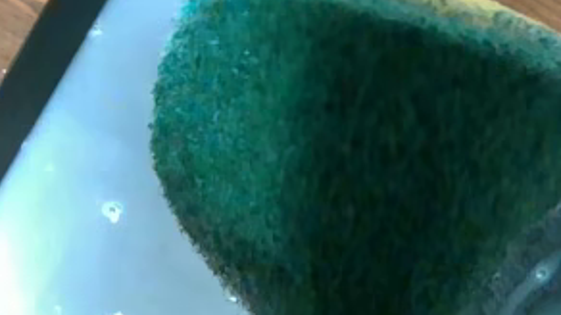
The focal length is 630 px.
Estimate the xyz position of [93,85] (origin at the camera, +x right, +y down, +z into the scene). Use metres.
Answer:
(-0.092, -0.036, 0.320)

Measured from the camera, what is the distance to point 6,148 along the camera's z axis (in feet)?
1.02

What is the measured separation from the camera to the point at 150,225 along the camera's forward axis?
0.33 m

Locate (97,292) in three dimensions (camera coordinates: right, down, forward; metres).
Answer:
(-0.090, 0.067, 0.328)

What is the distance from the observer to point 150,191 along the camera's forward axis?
323 mm

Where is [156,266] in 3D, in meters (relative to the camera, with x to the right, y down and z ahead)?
(-0.061, 0.054, 0.326)

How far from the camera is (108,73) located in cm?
32.0

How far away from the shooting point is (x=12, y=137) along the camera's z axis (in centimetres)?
31.0

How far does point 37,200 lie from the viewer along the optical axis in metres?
0.33

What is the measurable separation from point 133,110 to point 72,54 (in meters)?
0.04

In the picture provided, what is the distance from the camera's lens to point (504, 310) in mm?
311

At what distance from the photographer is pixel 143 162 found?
0.32 meters

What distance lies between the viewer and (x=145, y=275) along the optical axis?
32.7 centimetres
